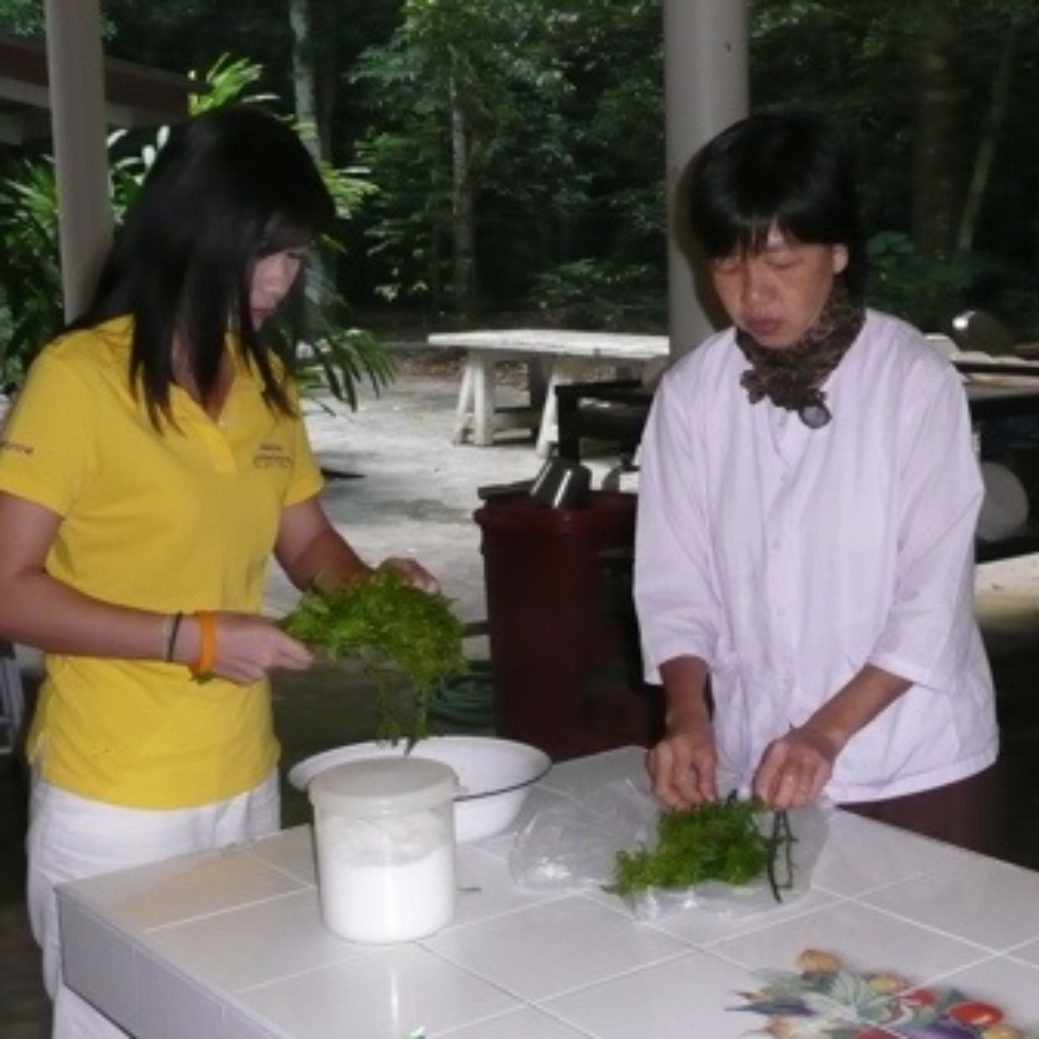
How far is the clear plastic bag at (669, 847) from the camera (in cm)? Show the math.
Edges: (516, 833), (813, 871)
True size ≈ 29.4 cm
Size in the image = √((813 - 516)² + (871 - 833)²) = 299 px
Focal length ≈ 1900 px
Depth = focal length · true size / size in the image = 1900 · 29.4 / 299 = 186.8 cm
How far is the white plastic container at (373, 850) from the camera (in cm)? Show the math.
Edges: (382, 757), (382, 944)
True size ≈ 16.7 cm
Size in the image = 944 - 757 = 187 px
Depth = focal length · true size / size in the image = 1900 · 16.7 / 187 = 169.7 cm
